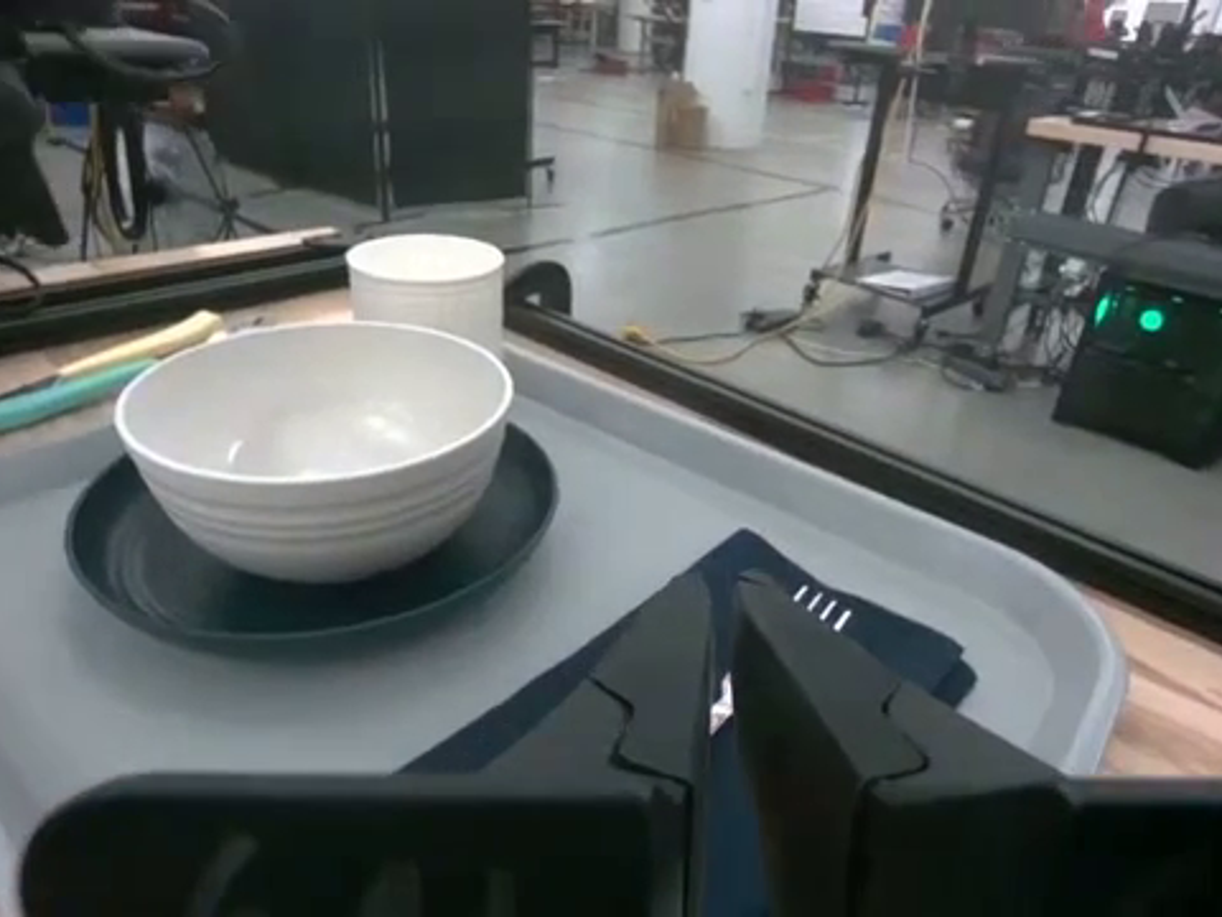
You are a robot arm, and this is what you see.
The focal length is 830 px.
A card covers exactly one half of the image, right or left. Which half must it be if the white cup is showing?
right
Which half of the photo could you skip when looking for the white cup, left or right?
right
